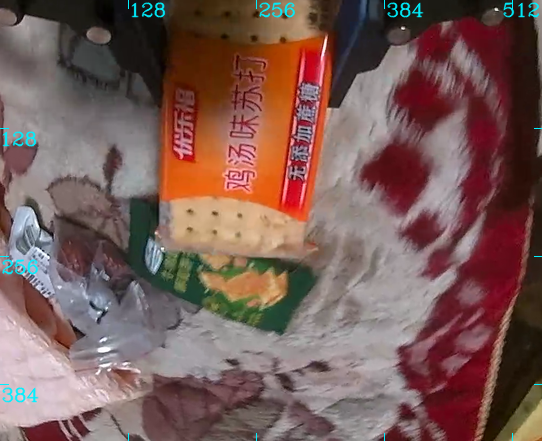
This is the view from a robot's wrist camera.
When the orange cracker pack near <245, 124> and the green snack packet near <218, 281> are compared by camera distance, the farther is the green snack packet.
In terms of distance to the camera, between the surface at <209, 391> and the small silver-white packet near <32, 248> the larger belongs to the surface at <209, 391>.
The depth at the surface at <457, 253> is 0.151 metres.
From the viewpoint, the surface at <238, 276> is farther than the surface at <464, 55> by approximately 0.047 metres.
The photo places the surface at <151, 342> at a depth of 0.159 metres.
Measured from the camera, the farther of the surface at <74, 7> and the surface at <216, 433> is the surface at <216, 433>.
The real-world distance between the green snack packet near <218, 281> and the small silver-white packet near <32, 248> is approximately 0.126 metres.
